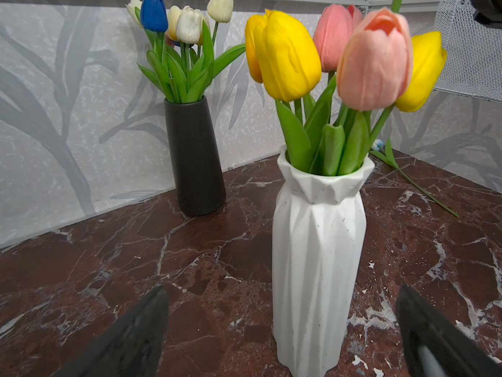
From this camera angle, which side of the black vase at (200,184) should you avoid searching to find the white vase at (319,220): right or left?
left
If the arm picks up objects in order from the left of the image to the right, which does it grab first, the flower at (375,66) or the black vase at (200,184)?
the black vase
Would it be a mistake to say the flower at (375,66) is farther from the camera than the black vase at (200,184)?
yes
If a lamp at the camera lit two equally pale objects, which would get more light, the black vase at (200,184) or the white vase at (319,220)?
the white vase
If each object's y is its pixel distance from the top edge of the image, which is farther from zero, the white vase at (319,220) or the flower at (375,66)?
the white vase
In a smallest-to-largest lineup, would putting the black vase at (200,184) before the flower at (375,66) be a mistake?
yes
